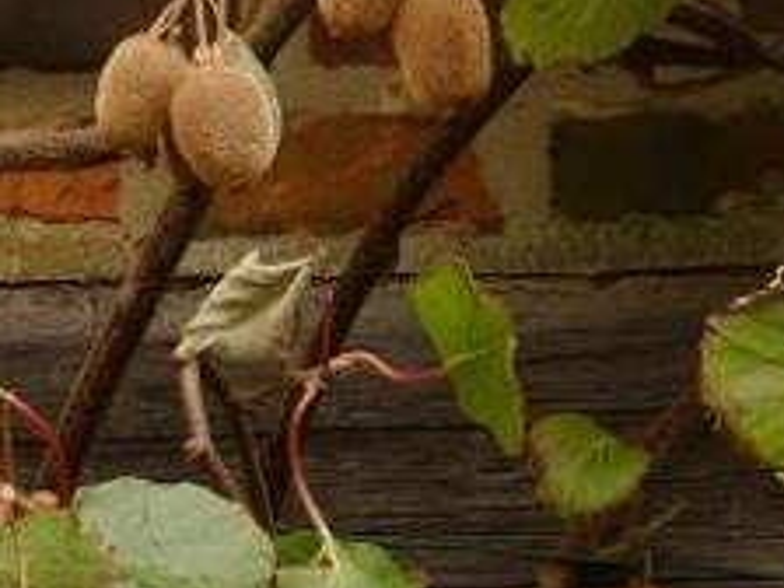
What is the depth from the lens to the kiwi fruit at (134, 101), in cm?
351.1
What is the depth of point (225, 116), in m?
3.493
